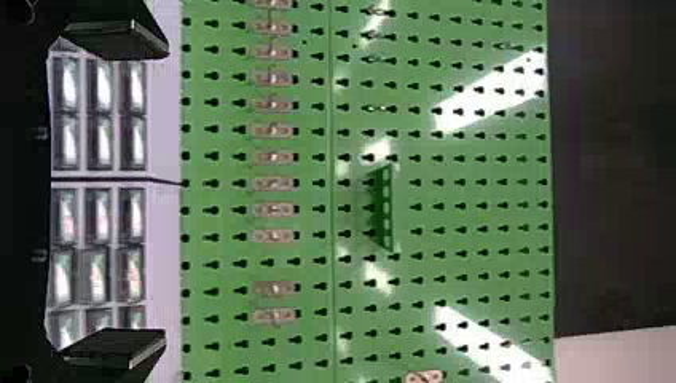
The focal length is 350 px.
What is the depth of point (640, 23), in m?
0.88
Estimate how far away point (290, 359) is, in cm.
64.5
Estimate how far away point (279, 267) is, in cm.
64.7
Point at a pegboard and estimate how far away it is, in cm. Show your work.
Pixel: (388, 114)
Edge pixels: (184, 191), (550, 191)
Size in the image = 550 - 184 = 366 px
True size ≈ 75.7 cm
Distance from the camera = focal length · true size / size in the image = 350 · 75.7 / 366 = 72.4 cm
